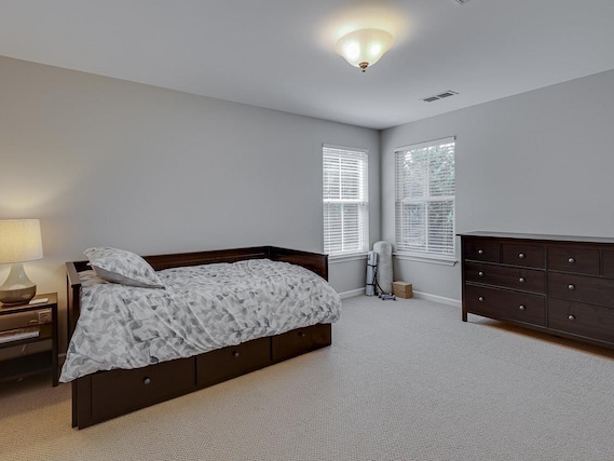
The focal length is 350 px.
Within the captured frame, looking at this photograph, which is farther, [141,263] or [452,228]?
[452,228]

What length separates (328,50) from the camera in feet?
8.71

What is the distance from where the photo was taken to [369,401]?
2302mm

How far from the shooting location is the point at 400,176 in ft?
17.0

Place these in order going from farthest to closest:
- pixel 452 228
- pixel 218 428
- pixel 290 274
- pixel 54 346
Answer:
pixel 452 228 → pixel 290 274 → pixel 54 346 → pixel 218 428

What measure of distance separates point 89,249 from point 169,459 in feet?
5.78

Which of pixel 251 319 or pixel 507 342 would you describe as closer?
pixel 251 319

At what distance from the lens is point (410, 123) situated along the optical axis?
4936 millimetres

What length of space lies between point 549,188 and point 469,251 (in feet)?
3.28

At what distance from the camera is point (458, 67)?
10.0 ft

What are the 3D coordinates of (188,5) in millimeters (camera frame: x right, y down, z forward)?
(-709, -1337, 2045)

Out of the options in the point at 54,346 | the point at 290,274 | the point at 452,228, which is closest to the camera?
the point at 54,346

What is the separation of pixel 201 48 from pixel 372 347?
113 inches

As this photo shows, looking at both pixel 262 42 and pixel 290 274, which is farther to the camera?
pixel 290 274

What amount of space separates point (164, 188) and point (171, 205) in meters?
0.18

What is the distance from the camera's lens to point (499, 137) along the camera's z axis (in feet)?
13.2

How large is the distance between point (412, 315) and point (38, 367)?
3.62 m

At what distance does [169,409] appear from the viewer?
2.21 meters

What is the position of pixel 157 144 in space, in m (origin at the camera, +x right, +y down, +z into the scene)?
(-1.47, -0.85, 3.35)

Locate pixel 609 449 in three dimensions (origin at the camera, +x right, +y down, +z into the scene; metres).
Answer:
(1.56, 1.13, 1.85)

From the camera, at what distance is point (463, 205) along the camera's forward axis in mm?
4439

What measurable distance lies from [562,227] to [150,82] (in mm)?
4299

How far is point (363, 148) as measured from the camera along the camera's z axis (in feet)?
16.9
